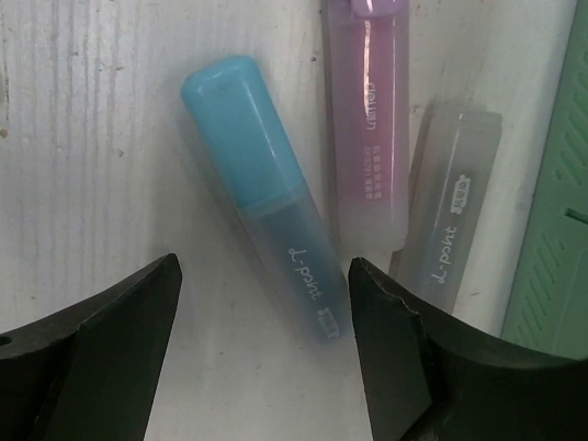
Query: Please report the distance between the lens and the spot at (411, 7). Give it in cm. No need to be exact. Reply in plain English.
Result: Relative to the camera, the spot at (411, 7) sits at a depth of 13 centimetres.
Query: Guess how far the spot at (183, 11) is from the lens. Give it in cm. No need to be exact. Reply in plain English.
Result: In camera coordinates, the spot at (183, 11) has a depth of 12 centimetres.
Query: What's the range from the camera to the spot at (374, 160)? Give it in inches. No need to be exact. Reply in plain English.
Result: Looking through the camera, the spot at (374, 160) is about 5 inches away.
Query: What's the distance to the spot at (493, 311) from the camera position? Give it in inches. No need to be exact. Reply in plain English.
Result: Relative to the camera, the spot at (493, 311) sits at a depth of 7 inches.
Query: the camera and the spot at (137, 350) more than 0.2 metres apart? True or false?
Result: False.
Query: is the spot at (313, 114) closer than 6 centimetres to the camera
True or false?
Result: False.
